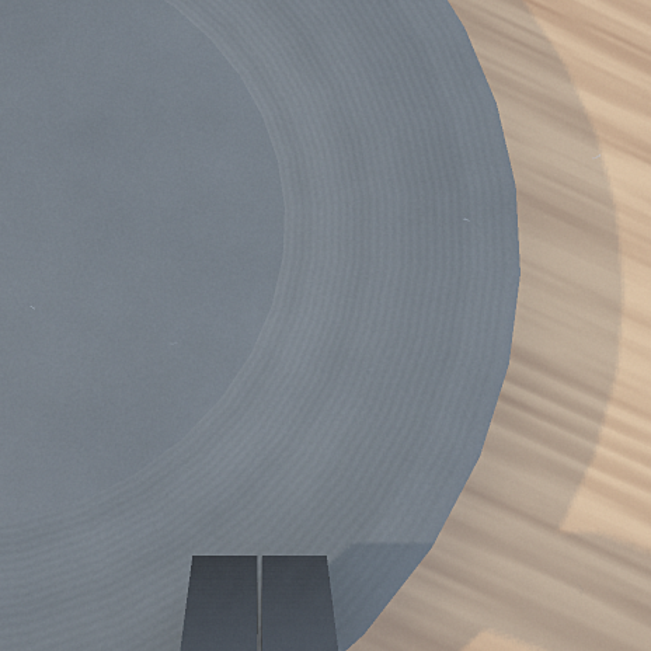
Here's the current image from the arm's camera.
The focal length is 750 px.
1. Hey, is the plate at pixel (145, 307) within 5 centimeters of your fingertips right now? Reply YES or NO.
NO
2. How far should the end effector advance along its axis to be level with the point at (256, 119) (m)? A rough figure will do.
0.09 meters
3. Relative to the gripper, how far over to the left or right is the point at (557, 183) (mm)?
right by 84 millimeters
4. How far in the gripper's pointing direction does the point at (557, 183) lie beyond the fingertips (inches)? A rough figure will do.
4 inches
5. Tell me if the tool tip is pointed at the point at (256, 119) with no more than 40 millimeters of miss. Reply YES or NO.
NO
